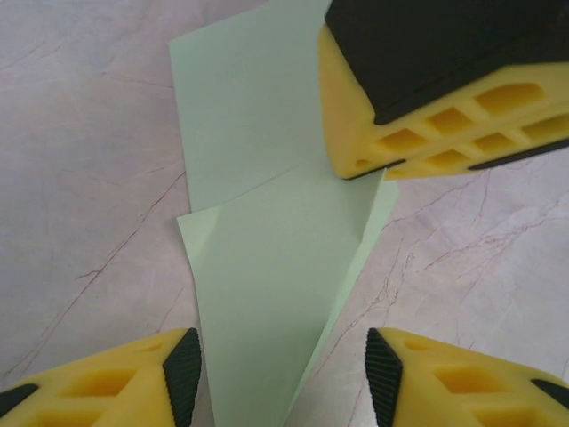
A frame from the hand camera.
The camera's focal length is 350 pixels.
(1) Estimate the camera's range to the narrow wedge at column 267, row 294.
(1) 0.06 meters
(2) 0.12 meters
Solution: 2
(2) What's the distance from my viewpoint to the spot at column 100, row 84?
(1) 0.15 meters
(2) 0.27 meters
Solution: 1
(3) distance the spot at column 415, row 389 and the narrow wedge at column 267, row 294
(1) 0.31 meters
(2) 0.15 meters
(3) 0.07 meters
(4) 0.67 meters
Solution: 3
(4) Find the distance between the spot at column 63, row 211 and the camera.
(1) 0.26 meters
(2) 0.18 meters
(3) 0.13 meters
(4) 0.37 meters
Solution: 3
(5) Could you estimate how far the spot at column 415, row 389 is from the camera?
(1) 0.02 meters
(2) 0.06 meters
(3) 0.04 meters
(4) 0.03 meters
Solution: 2
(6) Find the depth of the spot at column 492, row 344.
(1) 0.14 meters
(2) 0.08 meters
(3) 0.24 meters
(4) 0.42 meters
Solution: 1
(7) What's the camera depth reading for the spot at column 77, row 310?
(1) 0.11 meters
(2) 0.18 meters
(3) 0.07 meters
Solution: 1
